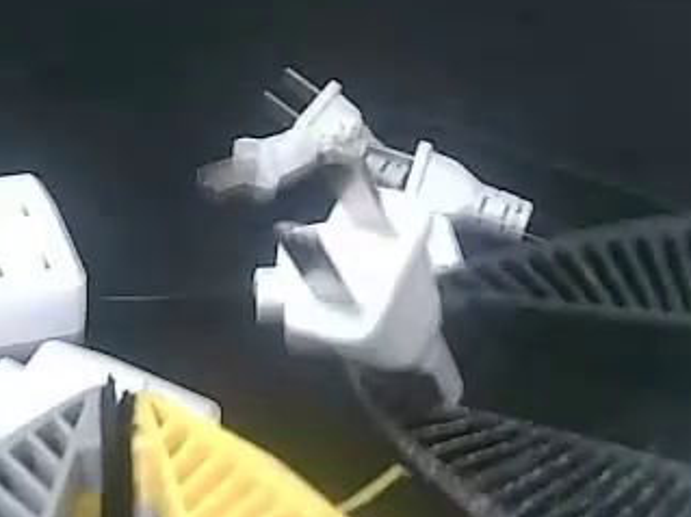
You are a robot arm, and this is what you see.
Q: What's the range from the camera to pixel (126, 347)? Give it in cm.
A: About 27.4 cm.
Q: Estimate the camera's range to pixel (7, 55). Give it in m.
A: About 0.353 m.
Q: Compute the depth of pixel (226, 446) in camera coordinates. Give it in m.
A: About 0.114 m.
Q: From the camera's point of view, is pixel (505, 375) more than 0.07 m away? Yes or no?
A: Yes.
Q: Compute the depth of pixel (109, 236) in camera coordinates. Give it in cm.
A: About 30.1 cm.
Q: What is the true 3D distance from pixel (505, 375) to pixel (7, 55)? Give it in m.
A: About 0.259 m.
